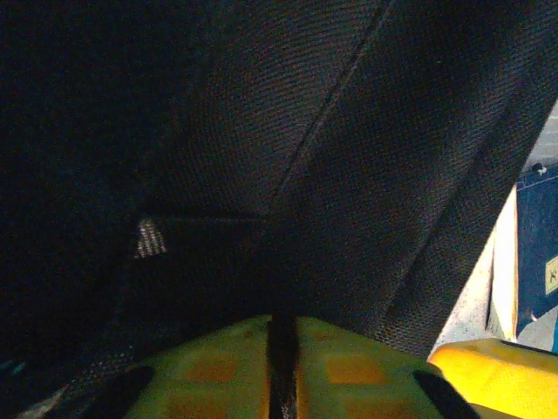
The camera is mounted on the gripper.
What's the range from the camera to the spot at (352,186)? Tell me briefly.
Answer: The spot at (352,186) is at a depth of 8.8 centimetres.
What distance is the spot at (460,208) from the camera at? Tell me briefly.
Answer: The spot at (460,208) sits 9.2 centimetres from the camera.
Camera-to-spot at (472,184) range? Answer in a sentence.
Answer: The estimated depth of the spot at (472,184) from the camera is 9.1 centimetres.
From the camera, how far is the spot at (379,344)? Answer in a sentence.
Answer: The distance between the camera and the spot at (379,344) comes out to 7.3 centimetres.
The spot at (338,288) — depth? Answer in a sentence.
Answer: The camera sees the spot at (338,288) at a depth of 8.9 centimetres.
